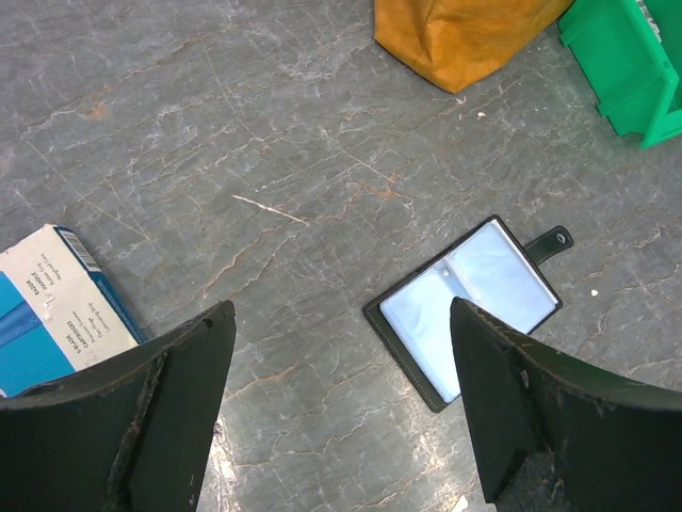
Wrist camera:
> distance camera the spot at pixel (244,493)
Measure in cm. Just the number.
30.1
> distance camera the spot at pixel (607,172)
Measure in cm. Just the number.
42.7
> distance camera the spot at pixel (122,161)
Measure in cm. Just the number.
34.2
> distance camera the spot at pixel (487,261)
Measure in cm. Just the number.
36.9
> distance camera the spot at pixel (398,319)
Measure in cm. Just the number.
34.2
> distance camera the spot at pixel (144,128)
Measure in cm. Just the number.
35.2
